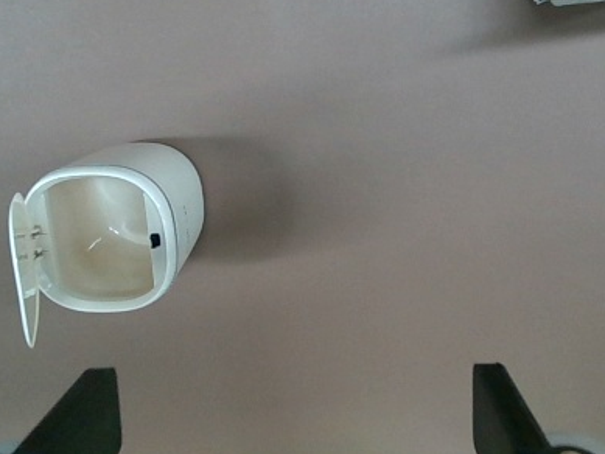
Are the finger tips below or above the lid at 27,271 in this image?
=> below
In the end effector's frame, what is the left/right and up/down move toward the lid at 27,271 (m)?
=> left 0.246 meters; down 0.084 meters
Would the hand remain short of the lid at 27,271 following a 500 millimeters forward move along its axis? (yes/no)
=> no
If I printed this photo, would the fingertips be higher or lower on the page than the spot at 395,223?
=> lower
